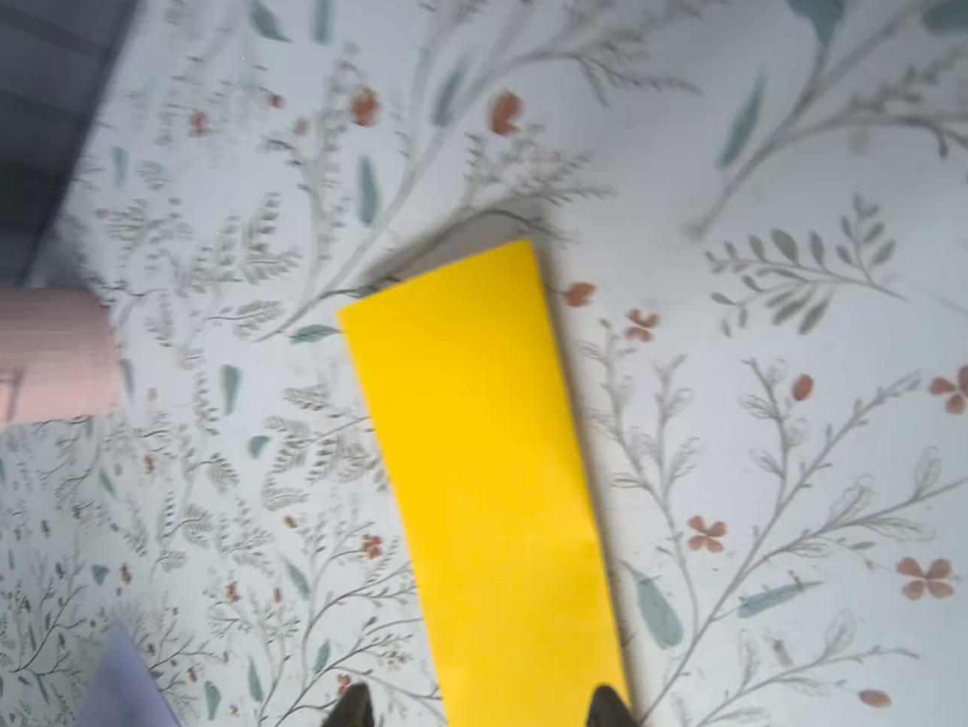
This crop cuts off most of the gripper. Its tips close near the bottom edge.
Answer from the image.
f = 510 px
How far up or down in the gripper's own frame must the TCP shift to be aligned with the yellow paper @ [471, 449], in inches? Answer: Down by 0.8 inches.
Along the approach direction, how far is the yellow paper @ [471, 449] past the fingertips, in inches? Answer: 5.2 inches.
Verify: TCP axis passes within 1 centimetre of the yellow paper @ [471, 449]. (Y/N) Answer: N.
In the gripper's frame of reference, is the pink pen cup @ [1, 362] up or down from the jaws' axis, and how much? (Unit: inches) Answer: Down by 0.9 inches.
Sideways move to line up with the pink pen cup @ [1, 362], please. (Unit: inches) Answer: Left by 12.1 inches.
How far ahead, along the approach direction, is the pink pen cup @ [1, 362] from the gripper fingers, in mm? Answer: 236 millimetres.
